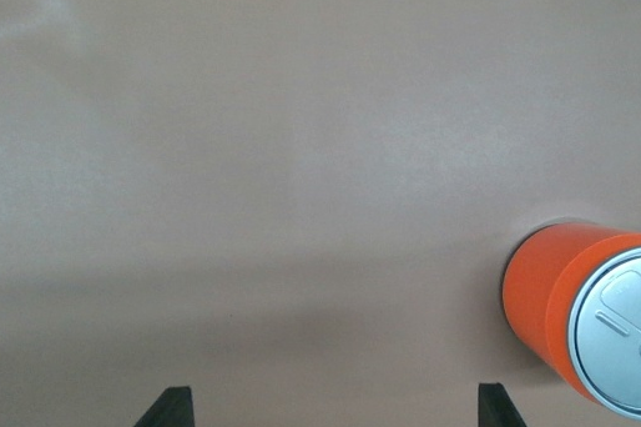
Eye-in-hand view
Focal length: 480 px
<question>Is the target, the orange can, left or right of where the fingers are? Tell me briefly.</question>
<answer>From what I can see, right.</answer>
<question>Along the approach direction, how far is the orange can past the fingertips? Tell me briefly.</question>
<answer>Still 27.1 cm.</answer>
